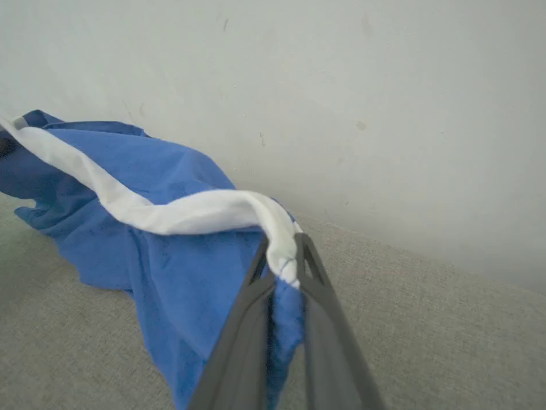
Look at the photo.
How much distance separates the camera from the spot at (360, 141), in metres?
Roughly 0.288 m from the viewpoint.
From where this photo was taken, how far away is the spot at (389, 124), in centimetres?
Looks like 26.4 cm.
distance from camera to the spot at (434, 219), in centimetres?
Its depth is about 30.7 cm.
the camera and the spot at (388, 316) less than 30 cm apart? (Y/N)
Y
